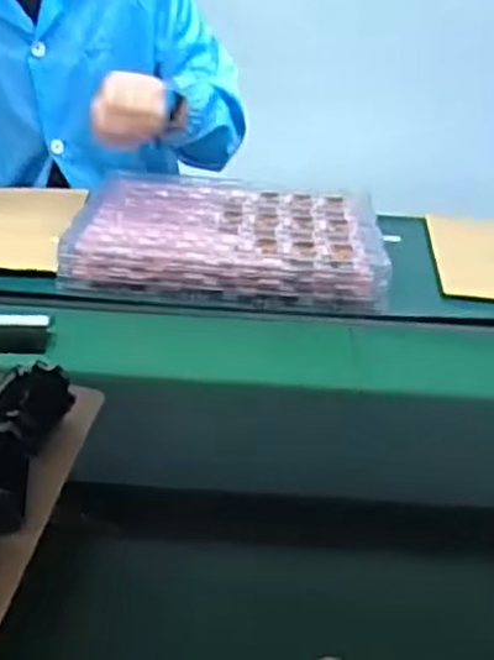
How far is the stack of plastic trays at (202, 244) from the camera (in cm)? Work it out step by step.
Edges: (62, 233), (390, 260)
Actual size ≈ 41.3 cm
Apparent size = √((390 - 62)² + (260 - 233)²) = 329 px
Focal length ≈ 830 px
Distance = focal length · actual size / apparent size = 830 · 41.3 / 329 = 104.2 cm
